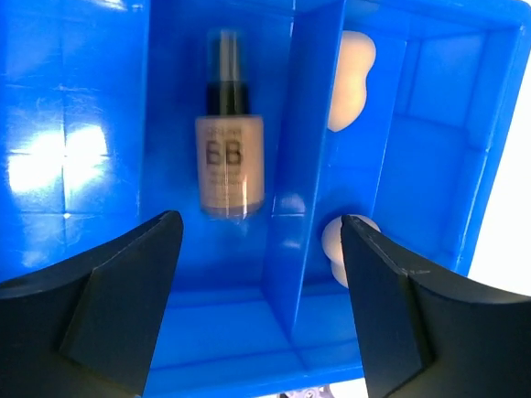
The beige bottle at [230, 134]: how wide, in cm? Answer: About 3.3 cm.
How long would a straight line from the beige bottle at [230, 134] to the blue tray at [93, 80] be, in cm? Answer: About 7.7 cm.
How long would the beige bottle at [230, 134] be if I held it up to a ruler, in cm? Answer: About 9.9 cm.
